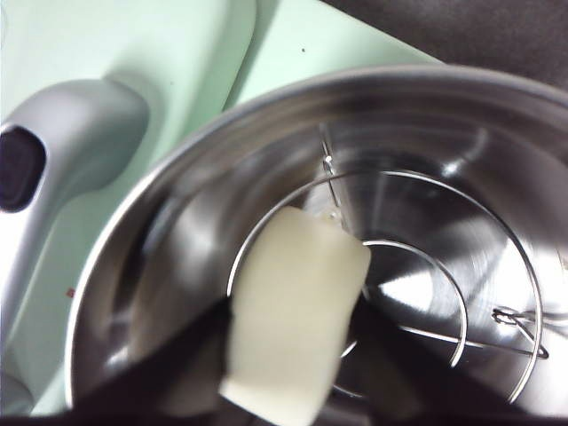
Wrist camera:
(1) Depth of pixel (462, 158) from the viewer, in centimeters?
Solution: 11.7cm from the camera.
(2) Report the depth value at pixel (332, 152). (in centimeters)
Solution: Looks like 12.3cm.
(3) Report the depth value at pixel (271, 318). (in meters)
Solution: 0.102m from the camera.
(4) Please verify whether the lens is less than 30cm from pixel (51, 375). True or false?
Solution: True.
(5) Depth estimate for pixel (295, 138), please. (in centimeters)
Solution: Maybe 11.0cm.
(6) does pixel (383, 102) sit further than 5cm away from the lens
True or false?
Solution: True.
